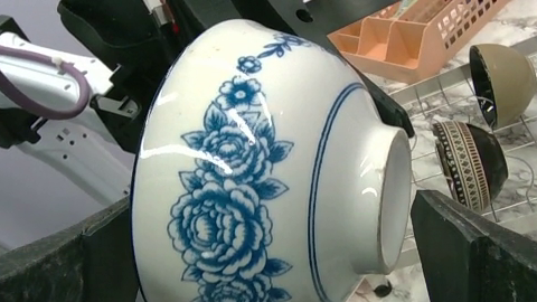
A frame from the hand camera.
How far does the hand have to reach forward to get level with the dark patterned bowl @ (x=469, y=151)?
=> Roughly 7.9 inches ahead of the tips.
left or right to line up w/ the dark patterned bowl @ (x=469, y=151)?
=> It's right for the dark patterned bowl @ (x=469, y=151).
How far is the fingertip position from the white bowl @ (x=272, y=180)?
=> The gap is 1.5 inches.
